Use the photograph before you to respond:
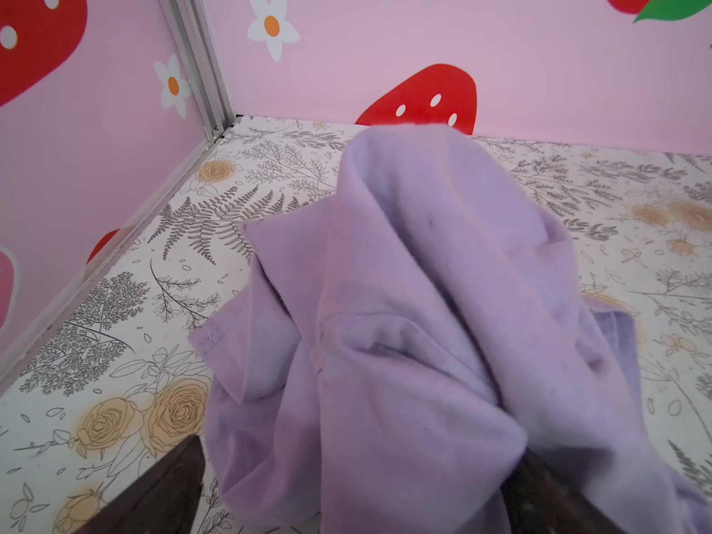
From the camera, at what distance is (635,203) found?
28.0cm

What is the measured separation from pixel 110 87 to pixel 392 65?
0.29 m

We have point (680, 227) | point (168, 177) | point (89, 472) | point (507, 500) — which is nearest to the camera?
point (507, 500)

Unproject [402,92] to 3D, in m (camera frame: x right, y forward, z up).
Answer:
(0.054, 0.361, 0.192)

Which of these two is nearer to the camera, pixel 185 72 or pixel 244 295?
pixel 244 295

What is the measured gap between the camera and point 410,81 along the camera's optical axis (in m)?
0.35

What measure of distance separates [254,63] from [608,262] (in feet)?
1.35

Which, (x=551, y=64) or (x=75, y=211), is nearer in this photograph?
(x=75, y=211)

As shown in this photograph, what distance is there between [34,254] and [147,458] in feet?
0.67

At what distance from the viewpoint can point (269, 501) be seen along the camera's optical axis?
11.9 cm

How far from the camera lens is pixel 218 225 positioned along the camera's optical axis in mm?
265

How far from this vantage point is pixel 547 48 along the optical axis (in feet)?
1.03

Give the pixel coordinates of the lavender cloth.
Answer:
(423, 301)

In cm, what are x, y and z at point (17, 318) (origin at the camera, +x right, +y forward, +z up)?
(-26.8, 23.0, -3.8)

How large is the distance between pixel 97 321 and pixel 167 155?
0.23m

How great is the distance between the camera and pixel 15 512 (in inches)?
5.36

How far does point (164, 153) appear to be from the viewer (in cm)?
35.6

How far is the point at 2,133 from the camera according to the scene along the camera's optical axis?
21.5 centimetres
